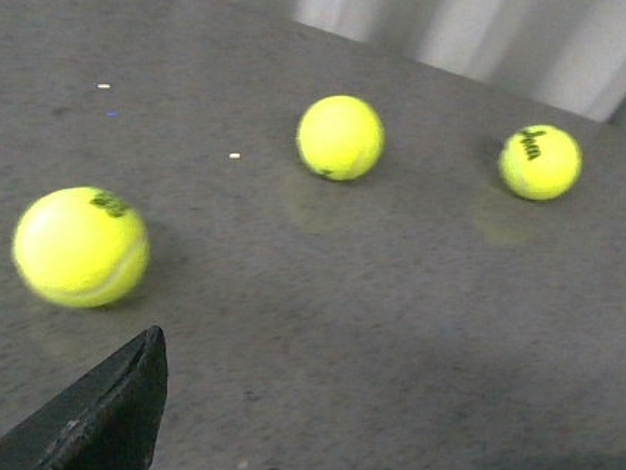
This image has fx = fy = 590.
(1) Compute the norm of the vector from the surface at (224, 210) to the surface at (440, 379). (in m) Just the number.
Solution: 0.191
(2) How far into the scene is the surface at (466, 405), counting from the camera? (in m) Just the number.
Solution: 0.370
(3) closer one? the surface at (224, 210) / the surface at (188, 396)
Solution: surface at (188, 396)
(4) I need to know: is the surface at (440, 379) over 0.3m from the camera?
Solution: yes
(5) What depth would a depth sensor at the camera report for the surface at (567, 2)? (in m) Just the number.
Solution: 0.616
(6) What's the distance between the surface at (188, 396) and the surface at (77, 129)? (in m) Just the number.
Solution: 0.232
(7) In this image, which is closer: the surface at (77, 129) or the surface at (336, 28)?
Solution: surface at (77, 129)
